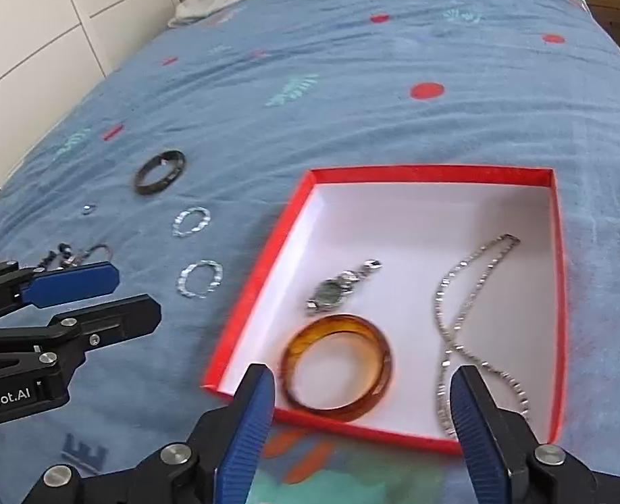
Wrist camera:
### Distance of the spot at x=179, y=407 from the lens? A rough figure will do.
Close to 28 cm.

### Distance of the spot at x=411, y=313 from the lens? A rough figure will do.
Close to 27 cm.

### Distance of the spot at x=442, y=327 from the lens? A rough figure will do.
Close to 26 cm.

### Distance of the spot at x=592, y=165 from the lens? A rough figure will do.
Close to 31 cm.

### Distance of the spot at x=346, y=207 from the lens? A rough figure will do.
Close to 36 cm.

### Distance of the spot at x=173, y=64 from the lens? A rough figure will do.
Close to 93 cm.

